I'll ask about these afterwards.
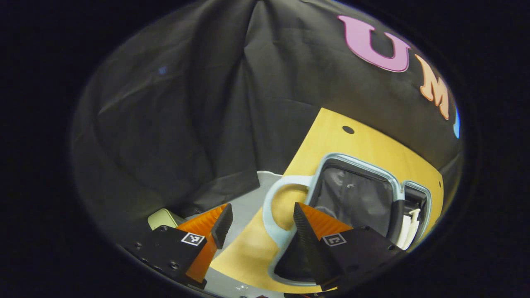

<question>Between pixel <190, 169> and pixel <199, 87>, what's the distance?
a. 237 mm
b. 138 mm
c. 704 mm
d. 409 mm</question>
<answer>d</answer>
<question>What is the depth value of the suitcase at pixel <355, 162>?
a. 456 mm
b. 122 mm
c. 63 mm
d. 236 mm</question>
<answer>d</answer>
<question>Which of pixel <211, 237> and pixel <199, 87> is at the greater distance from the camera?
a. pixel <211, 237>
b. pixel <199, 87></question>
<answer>b</answer>
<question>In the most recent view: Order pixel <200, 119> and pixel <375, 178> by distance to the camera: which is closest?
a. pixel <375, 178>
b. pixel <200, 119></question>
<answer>a</answer>
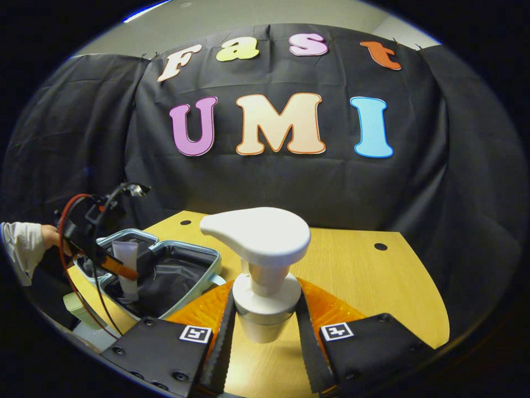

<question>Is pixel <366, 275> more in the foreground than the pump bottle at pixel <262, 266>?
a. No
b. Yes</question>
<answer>a</answer>
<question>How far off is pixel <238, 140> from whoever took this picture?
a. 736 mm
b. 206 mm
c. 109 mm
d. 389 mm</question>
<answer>a</answer>
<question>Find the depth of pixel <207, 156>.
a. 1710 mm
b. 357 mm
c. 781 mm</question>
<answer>c</answer>
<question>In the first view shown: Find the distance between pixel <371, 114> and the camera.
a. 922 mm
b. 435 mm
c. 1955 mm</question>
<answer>b</answer>
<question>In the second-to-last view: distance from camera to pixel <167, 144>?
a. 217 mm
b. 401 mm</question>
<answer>b</answer>
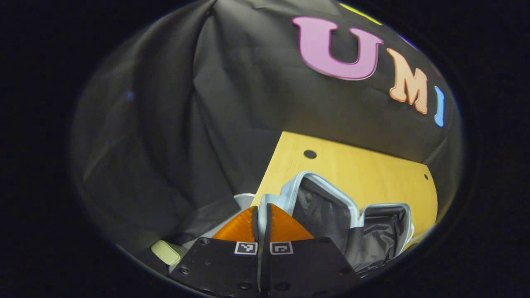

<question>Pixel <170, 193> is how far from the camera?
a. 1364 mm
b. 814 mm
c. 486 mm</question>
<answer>c</answer>
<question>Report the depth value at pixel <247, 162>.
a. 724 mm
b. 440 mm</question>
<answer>a</answer>
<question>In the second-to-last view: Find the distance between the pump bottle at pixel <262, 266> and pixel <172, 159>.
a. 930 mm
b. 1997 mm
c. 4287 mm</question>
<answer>a</answer>
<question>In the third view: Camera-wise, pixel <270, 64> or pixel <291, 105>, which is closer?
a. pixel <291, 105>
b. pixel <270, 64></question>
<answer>b</answer>
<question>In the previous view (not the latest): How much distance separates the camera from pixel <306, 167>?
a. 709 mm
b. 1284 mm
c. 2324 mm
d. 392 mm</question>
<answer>a</answer>
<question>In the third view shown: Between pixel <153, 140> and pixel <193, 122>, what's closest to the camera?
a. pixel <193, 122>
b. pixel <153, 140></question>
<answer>b</answer>
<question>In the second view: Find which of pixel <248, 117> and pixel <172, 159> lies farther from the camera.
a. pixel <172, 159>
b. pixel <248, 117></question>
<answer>a</answer>
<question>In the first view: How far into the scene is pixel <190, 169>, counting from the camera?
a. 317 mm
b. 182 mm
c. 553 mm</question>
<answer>c</answer>
